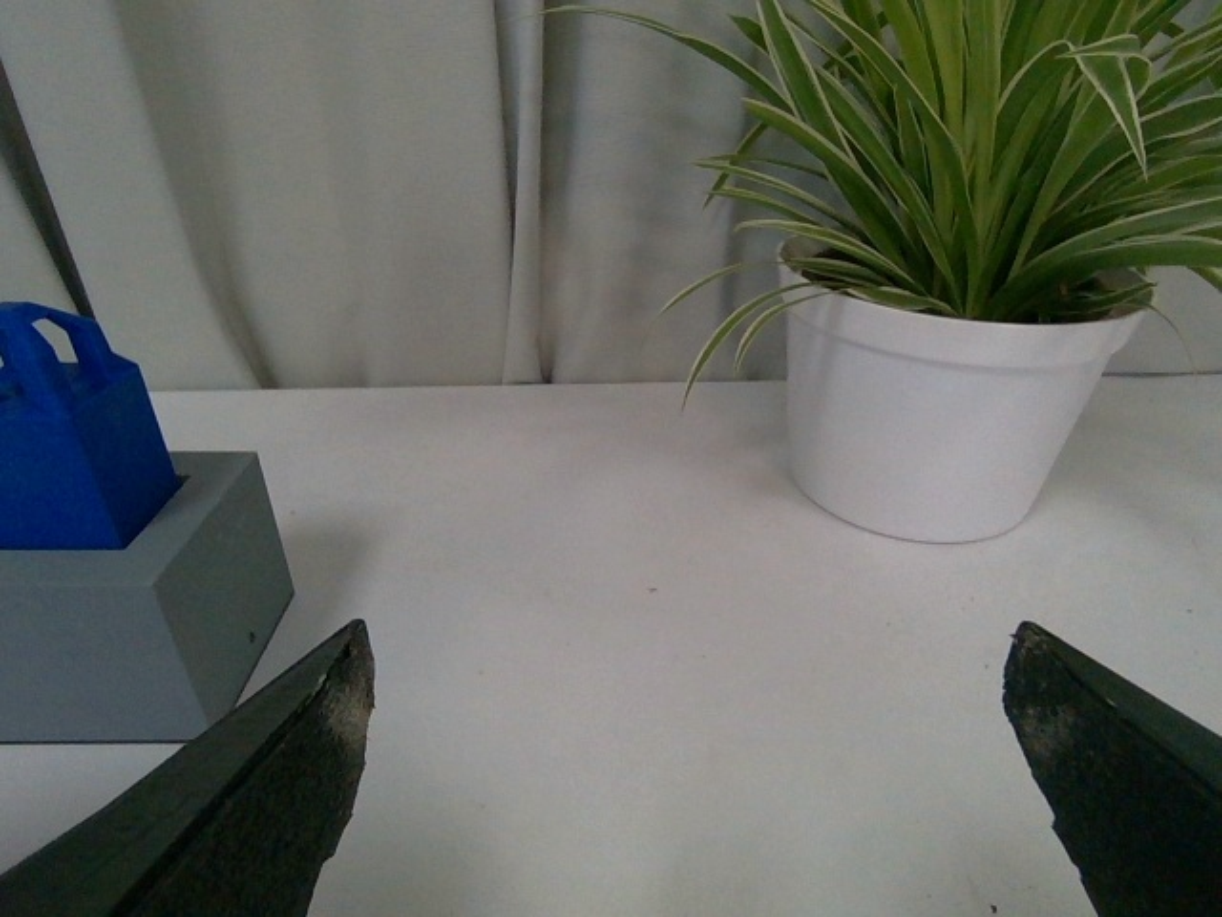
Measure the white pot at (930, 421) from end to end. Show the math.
Actual span ~ 14.2 cm
Edges: (787, 412), (1069, 429)
Span in pixels = sqrt((1069 - 787)**2 + (429 - 412)**2) = 283 px
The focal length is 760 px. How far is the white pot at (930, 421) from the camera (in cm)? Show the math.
Distance = focal length * actual span / span in pixels = 760 * 14.2 / 283 = 38.1 cm
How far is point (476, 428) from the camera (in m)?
0.53
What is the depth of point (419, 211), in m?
0.51
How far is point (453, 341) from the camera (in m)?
0.57
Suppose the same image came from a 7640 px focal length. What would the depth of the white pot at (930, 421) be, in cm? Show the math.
Distance = focal length * actual span / span in pixels = 7640 * 14.2 / 283 = 383.3 cm
